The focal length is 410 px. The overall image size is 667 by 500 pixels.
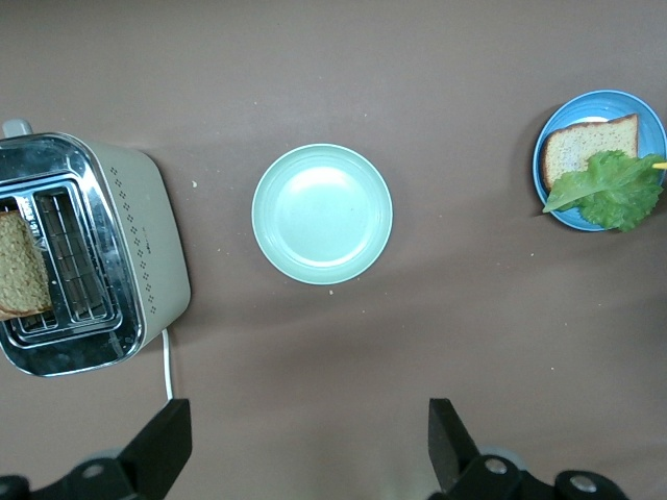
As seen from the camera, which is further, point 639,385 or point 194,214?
point 639,385

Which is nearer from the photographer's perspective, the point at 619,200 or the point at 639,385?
the point at 619,200

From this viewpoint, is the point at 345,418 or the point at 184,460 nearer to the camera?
the point at 184,460

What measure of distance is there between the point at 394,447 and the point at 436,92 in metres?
0.56

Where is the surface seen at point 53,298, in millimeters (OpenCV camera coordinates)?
(-294, 46, 415)

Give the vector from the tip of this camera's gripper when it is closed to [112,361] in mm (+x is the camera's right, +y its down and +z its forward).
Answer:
(-232, 53, 267)

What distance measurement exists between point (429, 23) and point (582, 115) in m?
0.26

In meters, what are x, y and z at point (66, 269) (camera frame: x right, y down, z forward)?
(-0.284, 0.015, 0.420)

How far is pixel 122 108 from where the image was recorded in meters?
0.56

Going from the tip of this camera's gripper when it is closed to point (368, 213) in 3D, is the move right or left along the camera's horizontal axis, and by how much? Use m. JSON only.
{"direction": "right", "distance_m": 0.056}

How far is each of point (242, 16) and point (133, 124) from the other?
21.3cm

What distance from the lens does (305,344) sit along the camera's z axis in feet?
2.05

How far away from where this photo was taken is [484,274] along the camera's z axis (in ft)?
2.03

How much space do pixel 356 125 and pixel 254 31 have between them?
18.9cm

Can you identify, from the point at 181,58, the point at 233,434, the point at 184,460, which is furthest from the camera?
the point at 233,434

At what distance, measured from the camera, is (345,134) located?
1.901ft

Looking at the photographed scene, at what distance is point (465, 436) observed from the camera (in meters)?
0.12

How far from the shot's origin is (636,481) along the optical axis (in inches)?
26.93

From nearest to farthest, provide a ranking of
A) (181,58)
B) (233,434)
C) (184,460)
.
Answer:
(184,460) → (181,58) → (233,434)

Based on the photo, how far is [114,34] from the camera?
54.5 centimetres

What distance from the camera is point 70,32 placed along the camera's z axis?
0.54m

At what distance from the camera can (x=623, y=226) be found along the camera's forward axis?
0.58 meters

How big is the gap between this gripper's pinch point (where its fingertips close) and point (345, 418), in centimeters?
52.2

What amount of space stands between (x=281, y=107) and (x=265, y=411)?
0.46m

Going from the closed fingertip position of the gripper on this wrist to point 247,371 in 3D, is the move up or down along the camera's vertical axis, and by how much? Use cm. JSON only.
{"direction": "down", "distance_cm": 11.9}

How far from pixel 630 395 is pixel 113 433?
0.84 meters

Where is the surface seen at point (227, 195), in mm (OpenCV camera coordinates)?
(-158, -86, 585)
